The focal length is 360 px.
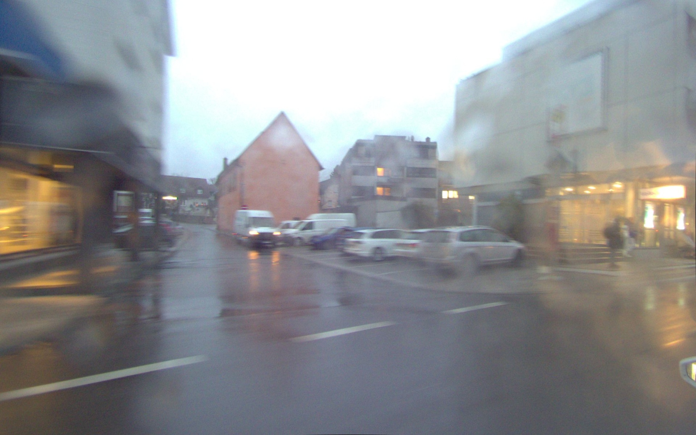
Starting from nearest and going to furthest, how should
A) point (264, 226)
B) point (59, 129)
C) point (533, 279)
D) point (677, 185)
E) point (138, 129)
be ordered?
point (59, 129) → point (533, 279) → point (138, 129) → point (677, 185) → point (264, 226)

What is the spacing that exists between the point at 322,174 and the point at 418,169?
1576cm

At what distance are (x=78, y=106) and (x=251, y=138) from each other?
2823 centimetres

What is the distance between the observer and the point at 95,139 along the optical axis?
7.71 metres

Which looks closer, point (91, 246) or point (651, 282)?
point (91, 246)

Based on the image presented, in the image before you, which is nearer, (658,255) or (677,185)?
(658,255)

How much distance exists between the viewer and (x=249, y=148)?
35.0 m

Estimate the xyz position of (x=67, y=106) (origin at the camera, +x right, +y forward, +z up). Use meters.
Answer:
(-5.90, 7.44, 2.29)

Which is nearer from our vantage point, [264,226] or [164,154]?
[164,154]

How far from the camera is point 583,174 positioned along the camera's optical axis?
712 inches

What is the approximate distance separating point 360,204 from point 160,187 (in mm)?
25576

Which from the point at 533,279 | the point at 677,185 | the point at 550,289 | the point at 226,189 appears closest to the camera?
the point at 550,289

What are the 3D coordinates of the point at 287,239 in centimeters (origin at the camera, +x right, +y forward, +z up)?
(-455, 2560, -131)

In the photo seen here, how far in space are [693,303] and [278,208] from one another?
32887 mm

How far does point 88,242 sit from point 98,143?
2.09 m

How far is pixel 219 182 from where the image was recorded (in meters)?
47.1

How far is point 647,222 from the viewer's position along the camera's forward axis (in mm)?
17556

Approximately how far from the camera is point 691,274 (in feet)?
38.5

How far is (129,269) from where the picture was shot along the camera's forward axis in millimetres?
11357

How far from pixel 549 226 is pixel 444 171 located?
4574 cm

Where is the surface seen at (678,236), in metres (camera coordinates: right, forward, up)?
(15.95, 17.40, -0.78)

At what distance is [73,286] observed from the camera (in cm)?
751

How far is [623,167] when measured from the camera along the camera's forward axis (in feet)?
54.4
